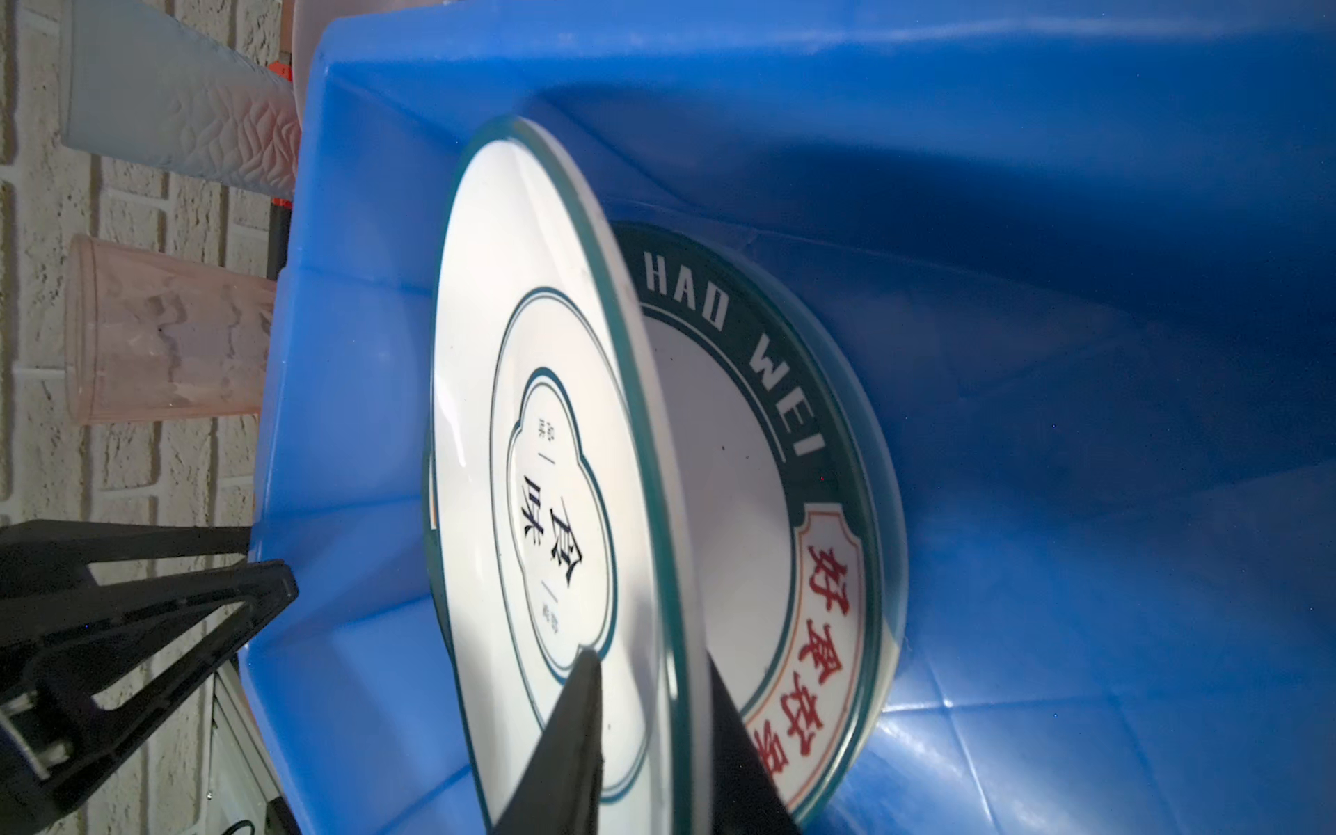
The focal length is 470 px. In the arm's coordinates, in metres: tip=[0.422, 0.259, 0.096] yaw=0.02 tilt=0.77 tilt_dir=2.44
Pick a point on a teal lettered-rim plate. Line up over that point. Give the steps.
Teal lettered-rim plate: pixel (781, 404)
Spot straight below the gripper: (747, 588)
Error right in the image ≈ 0.013 m
Error up in the image ≈ 0.052 m
Image right, in the arm's axes = (cos(yaw), sin(yaw)) = (cos(0.02), sin(0.02)) = (1.000, 0.020)
Image up, in the arm's axes = (-sin(yaw), cos(yaw)) = (-0.020, 1.000)
Move = error right × image right + error up × image up = 0.013 × (1.000, 0.020) + 0.052 × (-0.020, 1.000) = (0.012, 0.052) m
Target = tip + move = (0.422, 0.259) + (0.012, 0.052) = (0.434, 0.311) m
Length of the move = √(0.012² + 0.052²) = 0.053 m
Lined up to begin with (within 0.02 m)? 0.053 ≥ 0.02, so no
